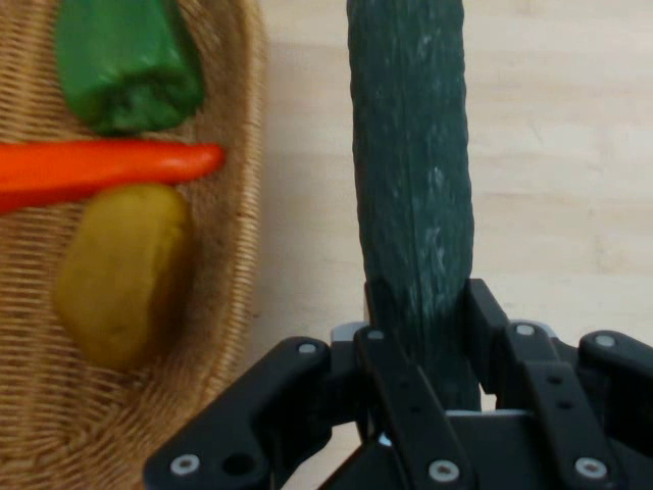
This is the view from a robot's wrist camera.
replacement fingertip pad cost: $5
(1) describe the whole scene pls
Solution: A black gripper is holding a long dark green cucumber over a light wood surface. To the left is a woven basket with a green pepper, an orange-red carrot-shaped vegetable and a brownish-yellow potato in it.
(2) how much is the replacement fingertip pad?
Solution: $5
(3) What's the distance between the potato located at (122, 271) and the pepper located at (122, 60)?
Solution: roughly 102 millimetres
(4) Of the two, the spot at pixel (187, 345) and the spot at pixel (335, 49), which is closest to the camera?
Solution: The spot at pixel (187, 345) is nearer the lens.
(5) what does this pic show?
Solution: A robot gripper grasping a cucumber next to a wicker basket of vegetables.
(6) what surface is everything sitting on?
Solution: It's a pale wood-grain surface, like a tabletop.
